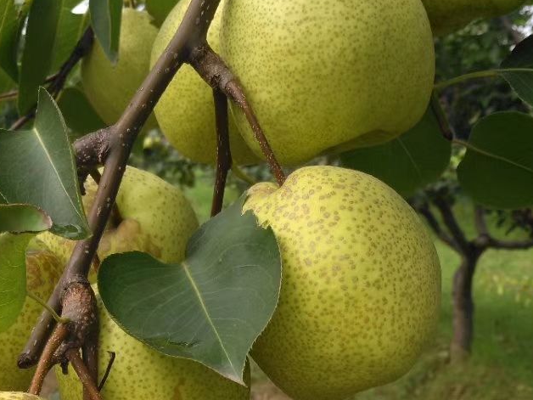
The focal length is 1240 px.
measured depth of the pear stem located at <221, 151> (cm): 46
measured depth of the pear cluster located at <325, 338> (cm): 44
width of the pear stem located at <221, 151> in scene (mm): 5
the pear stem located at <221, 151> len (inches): 2
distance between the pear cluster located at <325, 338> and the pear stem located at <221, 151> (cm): 8
